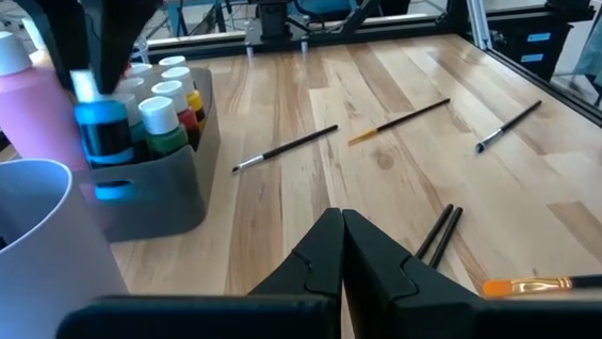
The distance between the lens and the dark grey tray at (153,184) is 26.6 centimetres.
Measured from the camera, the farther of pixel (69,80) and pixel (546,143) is pixel (546,143).
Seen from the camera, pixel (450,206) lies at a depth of 29.5 centimetres.
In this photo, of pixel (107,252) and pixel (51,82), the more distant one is pixel (51,82).
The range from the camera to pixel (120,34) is 24.5 centimetres.
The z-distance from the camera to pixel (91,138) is 25.7 centimetres.
